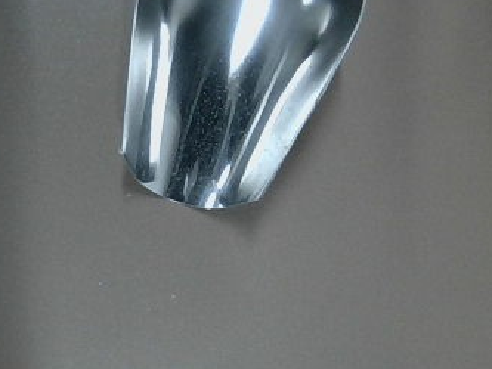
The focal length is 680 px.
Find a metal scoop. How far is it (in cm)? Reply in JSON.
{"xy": [243, 42], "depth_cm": 30.1}
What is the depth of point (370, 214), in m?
0.333
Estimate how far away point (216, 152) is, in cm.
31.2
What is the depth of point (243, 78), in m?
0.304
